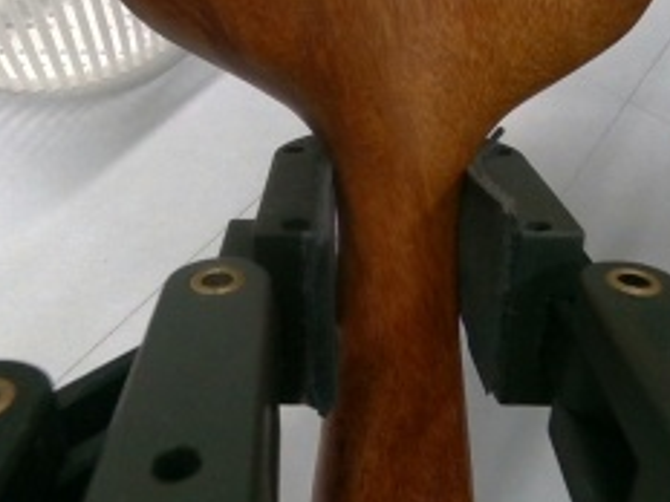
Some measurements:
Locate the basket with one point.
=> (27, 1)
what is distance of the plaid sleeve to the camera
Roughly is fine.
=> I don't see the plaid sleeve anywhere in the frame.
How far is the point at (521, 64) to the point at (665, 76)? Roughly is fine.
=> About 26 centimetres, straight-line.
